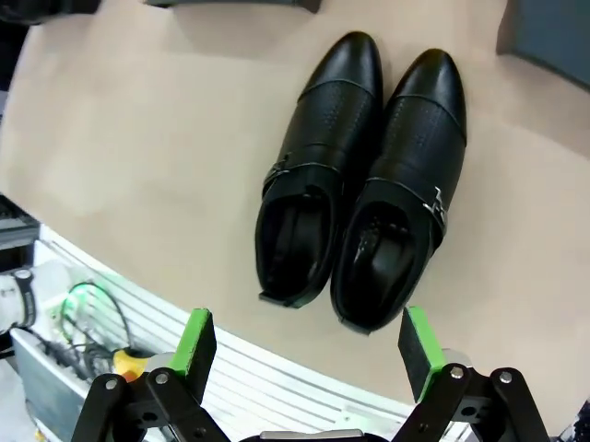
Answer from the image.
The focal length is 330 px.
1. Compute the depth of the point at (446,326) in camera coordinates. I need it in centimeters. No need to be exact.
32 cm
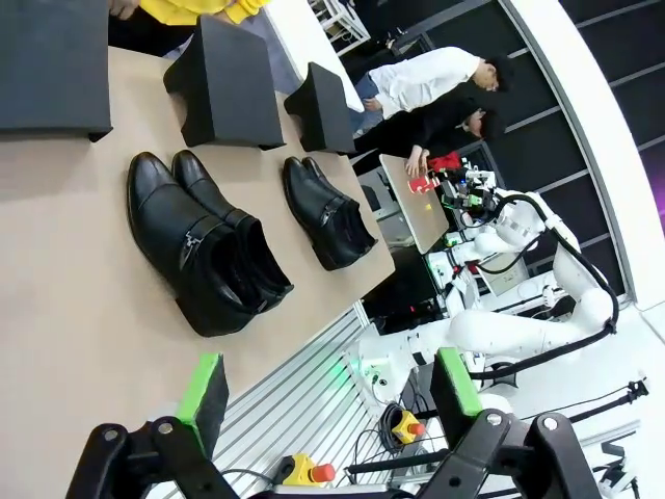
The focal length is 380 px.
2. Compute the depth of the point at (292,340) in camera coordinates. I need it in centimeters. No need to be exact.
64 cm
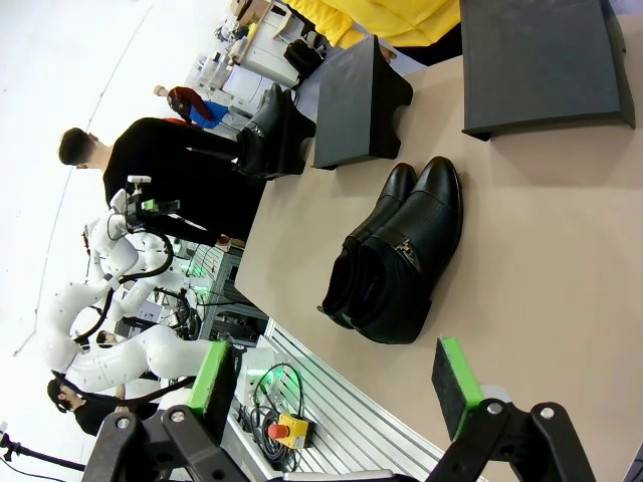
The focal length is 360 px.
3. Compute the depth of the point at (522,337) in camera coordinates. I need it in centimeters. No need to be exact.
34 cm
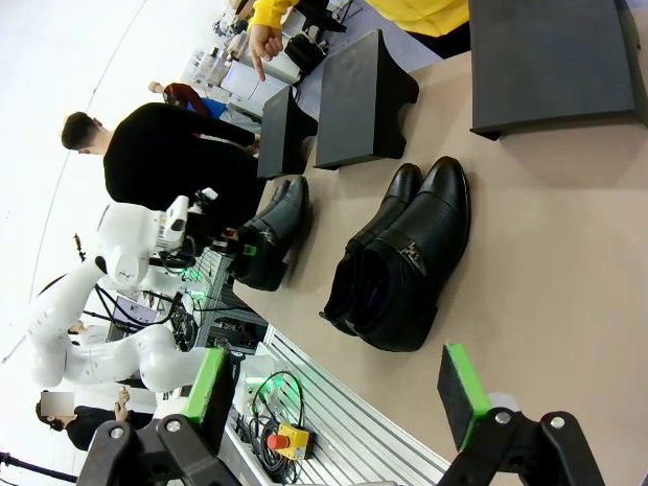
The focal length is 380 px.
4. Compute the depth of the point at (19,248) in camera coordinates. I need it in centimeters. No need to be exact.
345 cm
